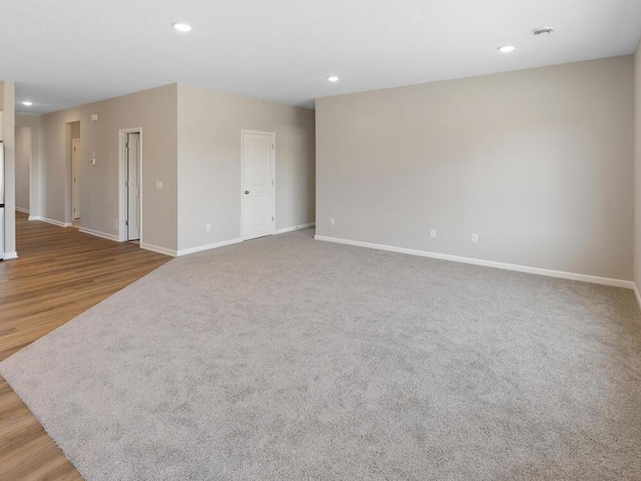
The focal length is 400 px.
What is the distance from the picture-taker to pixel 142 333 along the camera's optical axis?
321 centimetres

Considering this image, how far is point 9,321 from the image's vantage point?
348 centimetres

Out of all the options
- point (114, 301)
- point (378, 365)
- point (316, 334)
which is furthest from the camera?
point (114, 301)

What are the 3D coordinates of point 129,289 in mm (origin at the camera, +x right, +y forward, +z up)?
(-2108, 4446, -544)

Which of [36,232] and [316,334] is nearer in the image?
[316,334]

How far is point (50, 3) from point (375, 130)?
4.50 m

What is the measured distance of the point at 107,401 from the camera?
226 cm

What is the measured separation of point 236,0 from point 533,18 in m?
2.50

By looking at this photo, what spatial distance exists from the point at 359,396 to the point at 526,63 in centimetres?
446

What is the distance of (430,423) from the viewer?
2.07 meters

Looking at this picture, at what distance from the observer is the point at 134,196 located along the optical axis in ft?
23.8

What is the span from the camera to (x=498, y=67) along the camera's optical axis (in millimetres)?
4946

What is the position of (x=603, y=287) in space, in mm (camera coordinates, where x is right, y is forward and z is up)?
(3248, 4574, -541)

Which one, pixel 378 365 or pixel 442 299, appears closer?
pixel 378 365

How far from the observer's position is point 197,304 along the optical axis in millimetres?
3934

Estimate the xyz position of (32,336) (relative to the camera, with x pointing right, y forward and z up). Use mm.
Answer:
(-2267, 3170, -759)

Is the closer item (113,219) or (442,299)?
(442,299)

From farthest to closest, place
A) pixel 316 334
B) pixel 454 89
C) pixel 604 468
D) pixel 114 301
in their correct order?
pixel 454 89, pixel 114 301, pixel 316 334, pixel 604 468

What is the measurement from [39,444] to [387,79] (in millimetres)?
5463

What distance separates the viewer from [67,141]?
8802 mm

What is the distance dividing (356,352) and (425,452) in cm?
108

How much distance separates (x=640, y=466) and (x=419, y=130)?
5.02 metres

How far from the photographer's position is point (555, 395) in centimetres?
232
